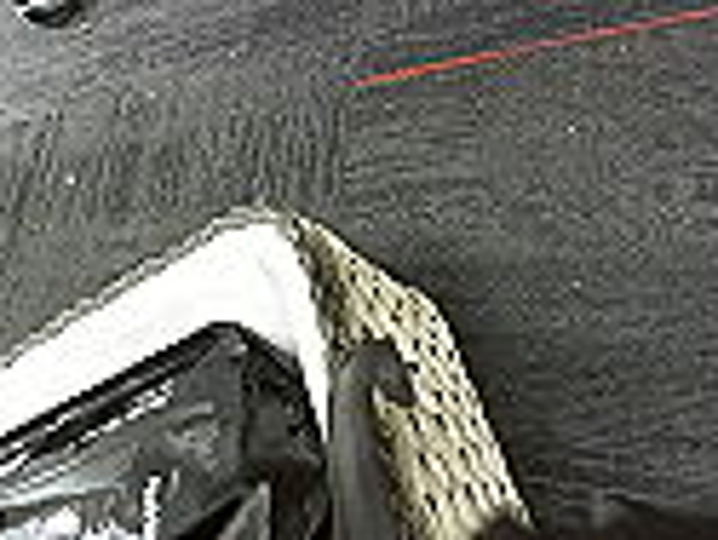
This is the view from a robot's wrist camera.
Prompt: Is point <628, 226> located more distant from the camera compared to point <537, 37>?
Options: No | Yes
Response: No

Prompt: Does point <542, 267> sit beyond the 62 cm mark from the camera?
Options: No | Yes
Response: No

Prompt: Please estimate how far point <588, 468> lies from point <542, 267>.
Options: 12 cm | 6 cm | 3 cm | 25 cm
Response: 12 cm

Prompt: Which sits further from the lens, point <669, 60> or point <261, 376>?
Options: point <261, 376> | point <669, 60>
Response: point <669, 60>

